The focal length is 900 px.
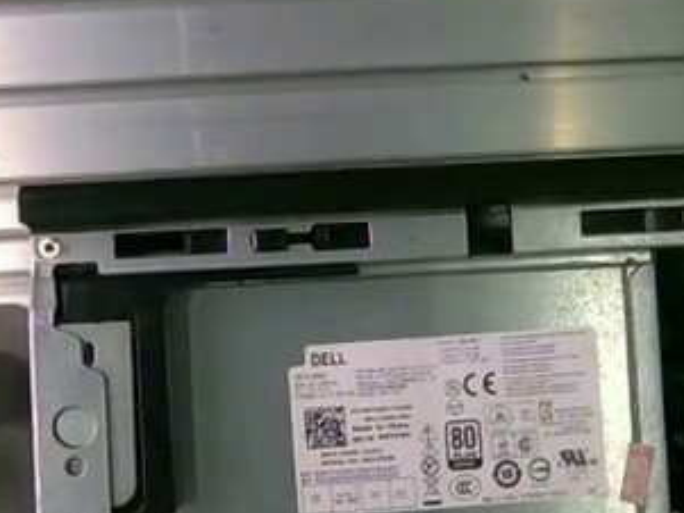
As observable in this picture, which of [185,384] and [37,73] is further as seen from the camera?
[37,73]

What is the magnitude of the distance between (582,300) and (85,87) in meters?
0.24

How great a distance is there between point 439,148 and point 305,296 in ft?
0.62

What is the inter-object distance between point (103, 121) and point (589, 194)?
0.23 m

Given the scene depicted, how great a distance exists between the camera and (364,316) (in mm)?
223

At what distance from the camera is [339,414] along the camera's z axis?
0.722 ft

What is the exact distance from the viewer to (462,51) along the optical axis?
1.309 ft

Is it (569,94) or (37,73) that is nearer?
(37,73)

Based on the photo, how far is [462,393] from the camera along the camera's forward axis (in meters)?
0.22

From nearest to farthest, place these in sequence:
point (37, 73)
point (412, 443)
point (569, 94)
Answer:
point (412, 443) < point (37, 73) < point (569, 94)

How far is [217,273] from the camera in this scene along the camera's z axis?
21.4 centimetres

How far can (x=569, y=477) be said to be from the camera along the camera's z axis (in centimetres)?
22.5

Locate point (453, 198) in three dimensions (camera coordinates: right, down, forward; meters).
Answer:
(0.026, -0.013, 0.217)

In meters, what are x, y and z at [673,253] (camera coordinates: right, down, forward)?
(0.082, -0.001, 0.232)

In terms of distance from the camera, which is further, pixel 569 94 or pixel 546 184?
pixel 569 94

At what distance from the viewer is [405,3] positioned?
39.8cm

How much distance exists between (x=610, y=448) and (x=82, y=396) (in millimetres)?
129

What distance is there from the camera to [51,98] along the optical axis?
377mm

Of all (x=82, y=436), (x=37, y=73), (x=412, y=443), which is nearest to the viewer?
(x=82, y=436)

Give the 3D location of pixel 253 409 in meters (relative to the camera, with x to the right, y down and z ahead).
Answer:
(-0.022, 0.038, 0.218)

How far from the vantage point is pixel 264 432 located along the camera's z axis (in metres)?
0.22

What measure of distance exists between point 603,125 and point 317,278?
0.738 feet

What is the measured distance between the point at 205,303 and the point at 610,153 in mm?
243
